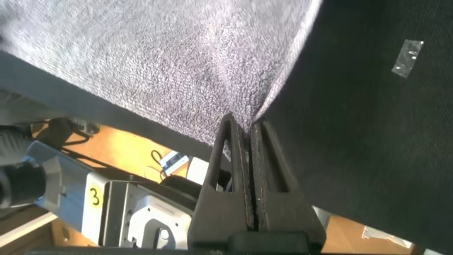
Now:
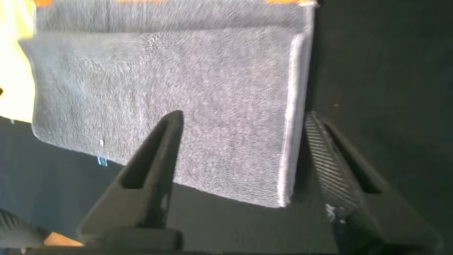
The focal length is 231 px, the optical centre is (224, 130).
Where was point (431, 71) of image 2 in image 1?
out of view
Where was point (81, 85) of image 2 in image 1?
out of view
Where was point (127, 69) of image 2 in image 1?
out of view
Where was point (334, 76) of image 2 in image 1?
out of view
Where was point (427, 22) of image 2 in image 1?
out of view
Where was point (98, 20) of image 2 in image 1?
out of view
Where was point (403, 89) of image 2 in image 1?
out of view
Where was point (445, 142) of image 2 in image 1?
out of view
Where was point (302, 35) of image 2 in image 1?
out of view
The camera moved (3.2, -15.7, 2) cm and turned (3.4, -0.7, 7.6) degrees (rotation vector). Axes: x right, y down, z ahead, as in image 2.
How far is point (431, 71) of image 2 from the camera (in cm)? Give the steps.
Same point in image 1: out of view, so can't triangulate
Estimated depth ≈ 15.0 cm
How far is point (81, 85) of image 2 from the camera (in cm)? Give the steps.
Same point in image 1: out of view, so can't triangulate
Estimated depth ≈ 27.7 cm
